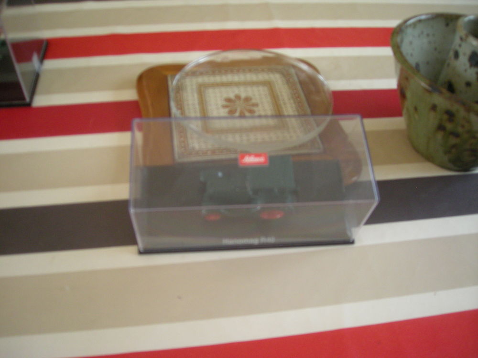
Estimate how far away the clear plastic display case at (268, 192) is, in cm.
32.1
